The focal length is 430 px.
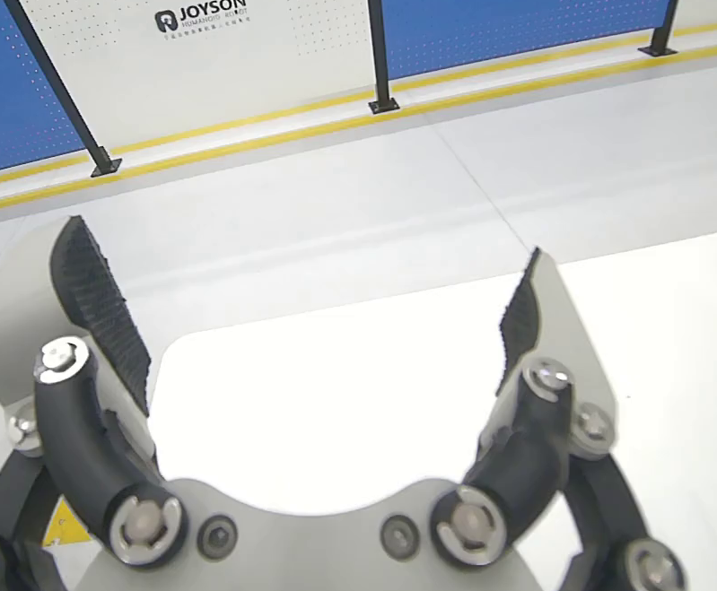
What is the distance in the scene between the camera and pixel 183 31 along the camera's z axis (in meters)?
1.653

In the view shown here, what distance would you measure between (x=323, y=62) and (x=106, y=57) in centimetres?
97.5

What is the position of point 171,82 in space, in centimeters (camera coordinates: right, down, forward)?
(-86.2, -98.1, 180.4)

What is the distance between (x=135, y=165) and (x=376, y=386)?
2018mm

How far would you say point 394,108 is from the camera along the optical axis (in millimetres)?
1981

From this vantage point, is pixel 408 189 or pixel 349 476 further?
pixel 408 189

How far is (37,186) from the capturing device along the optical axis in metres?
1.915

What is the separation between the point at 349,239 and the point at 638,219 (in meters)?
0.918

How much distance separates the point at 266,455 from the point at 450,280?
1.017 meters

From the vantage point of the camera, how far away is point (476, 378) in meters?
0.404

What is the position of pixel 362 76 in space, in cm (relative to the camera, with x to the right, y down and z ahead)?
(2.7, -105.3, 195.9)

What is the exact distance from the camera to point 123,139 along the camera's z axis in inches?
77.41

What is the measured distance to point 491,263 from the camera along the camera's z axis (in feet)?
4.381

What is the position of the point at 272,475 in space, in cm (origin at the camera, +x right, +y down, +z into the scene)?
(-7.0, 14.6, 36.4)

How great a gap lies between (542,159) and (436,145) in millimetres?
411

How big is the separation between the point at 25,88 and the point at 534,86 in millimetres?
2355

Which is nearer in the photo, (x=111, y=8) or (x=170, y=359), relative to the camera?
(x=170, y=359)

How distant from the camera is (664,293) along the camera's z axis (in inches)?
17.22

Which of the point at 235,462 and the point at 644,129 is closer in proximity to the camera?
the point at 235,462

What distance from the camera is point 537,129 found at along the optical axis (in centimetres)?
174.2

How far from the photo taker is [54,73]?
166.5 centimetres
